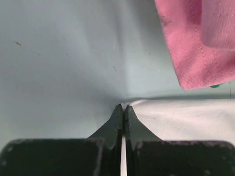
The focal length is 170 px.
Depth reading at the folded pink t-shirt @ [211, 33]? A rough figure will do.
~3 inches

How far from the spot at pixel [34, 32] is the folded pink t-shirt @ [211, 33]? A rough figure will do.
~5 inches

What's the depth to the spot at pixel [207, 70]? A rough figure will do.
~4 inches

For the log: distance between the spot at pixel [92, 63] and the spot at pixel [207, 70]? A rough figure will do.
~3 inches

